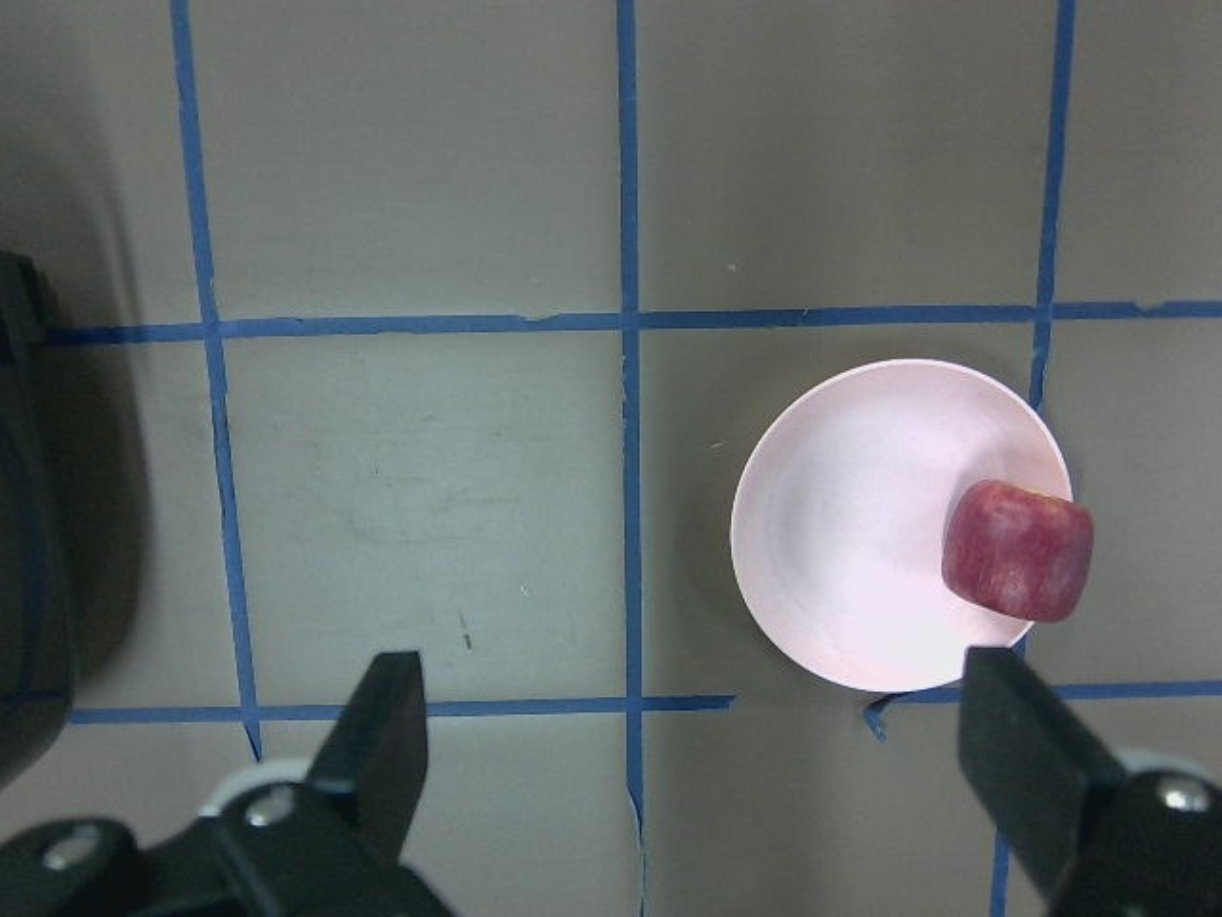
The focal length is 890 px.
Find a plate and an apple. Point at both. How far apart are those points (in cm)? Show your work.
Plate: at (850, 526), depth ~ 53.7 cm
Apple: at (1016, 551), depth ~ 46.9 cm
Gap in the image plane ~ 7.1 cm
Depth gap = 53.7 - 46.9 = 6.8 cm
Straight-line distance = sqrt(gap in the image plane**2 + depth gap**2) = sqrt(7.1**2 + 6.8**2) = 9.8 cm
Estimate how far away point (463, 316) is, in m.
0.513
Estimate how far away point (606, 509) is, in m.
0.536
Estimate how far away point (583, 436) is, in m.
0.527
